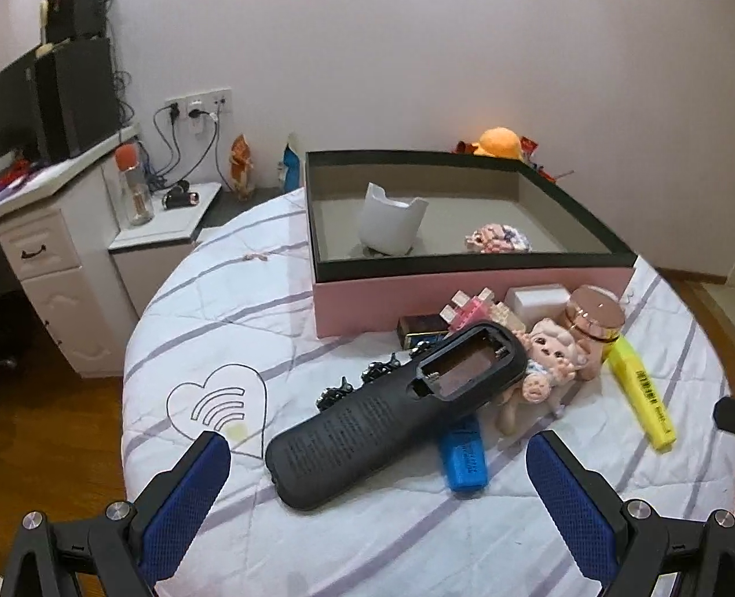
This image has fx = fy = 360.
camera depth of the point at (394, 40): 95.6 cm.
measured depth of the point at (629, 453): 16.9 cm.
estimated depth of the point at (537, 300): 23.2 cm.
the point at (322, 354) camera distance: 23.0 cm.
